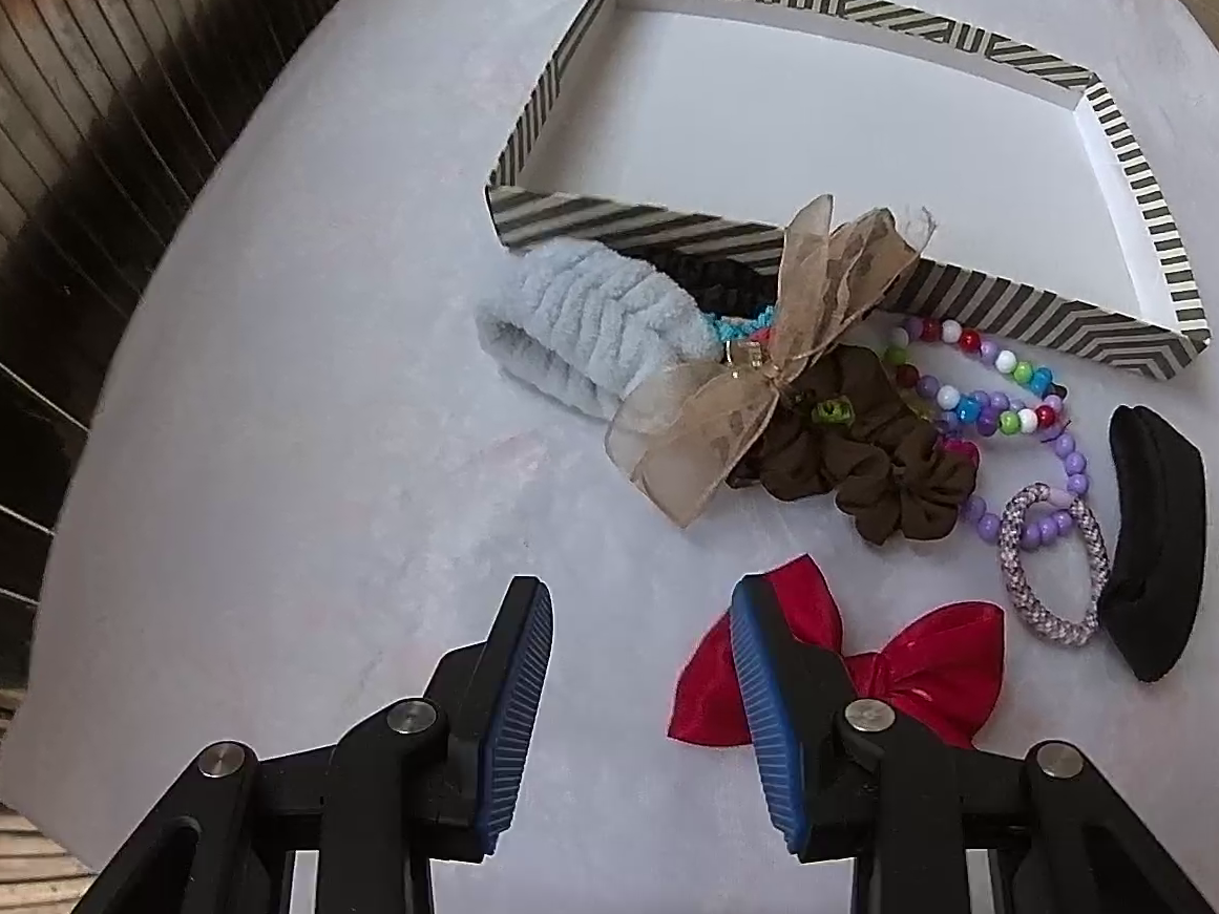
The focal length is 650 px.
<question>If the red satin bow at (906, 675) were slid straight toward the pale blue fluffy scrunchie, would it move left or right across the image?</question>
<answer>Left</answer>
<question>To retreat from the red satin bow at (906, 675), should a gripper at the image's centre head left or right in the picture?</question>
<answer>Left</answer>
